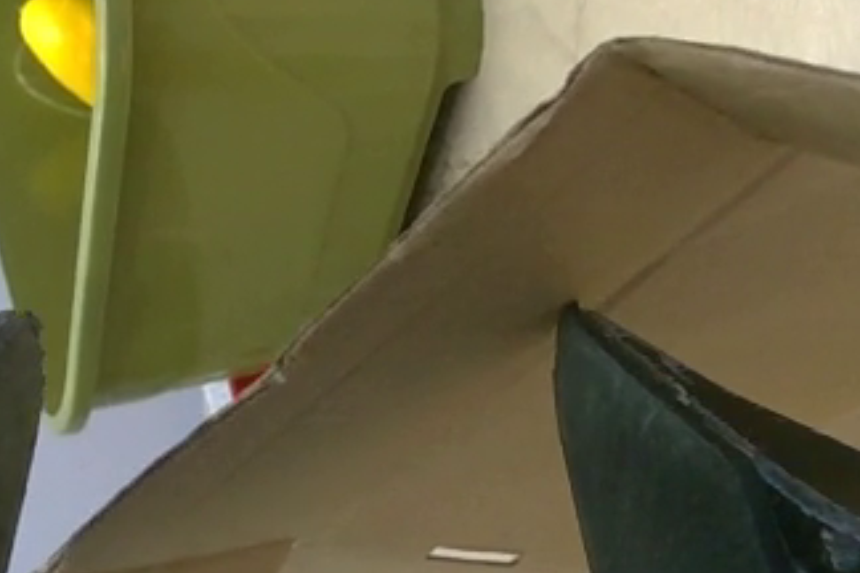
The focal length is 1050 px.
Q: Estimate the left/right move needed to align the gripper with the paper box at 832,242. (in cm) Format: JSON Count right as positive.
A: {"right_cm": 8.1}
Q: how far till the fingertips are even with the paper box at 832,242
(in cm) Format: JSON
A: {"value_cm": 1.4}
